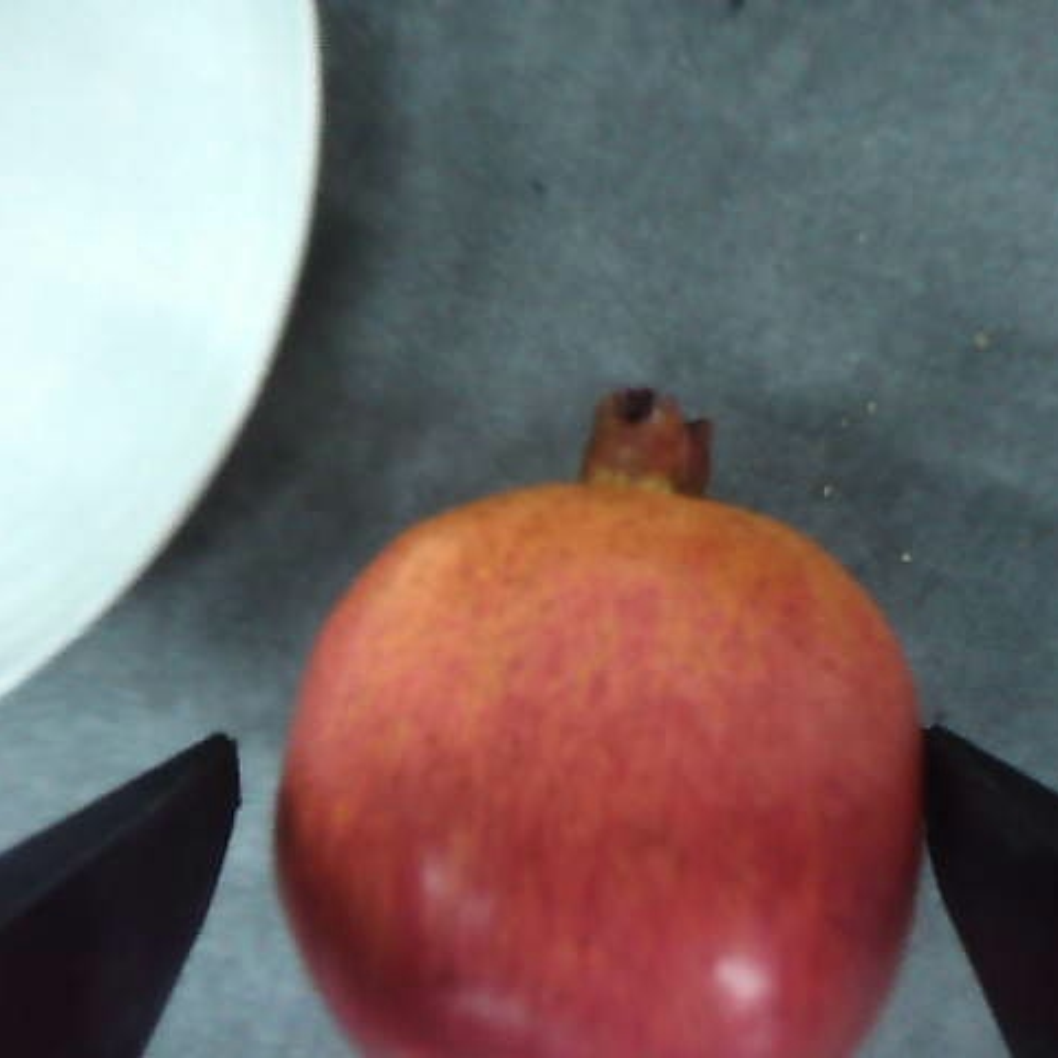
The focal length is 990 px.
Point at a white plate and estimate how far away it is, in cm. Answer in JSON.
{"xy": [87, 170], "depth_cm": 16.1}
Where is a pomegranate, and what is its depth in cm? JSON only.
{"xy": [600, 805], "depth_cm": 8.8}
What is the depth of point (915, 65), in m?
0.156
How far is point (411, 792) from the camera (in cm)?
9.1
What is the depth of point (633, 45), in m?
0.159
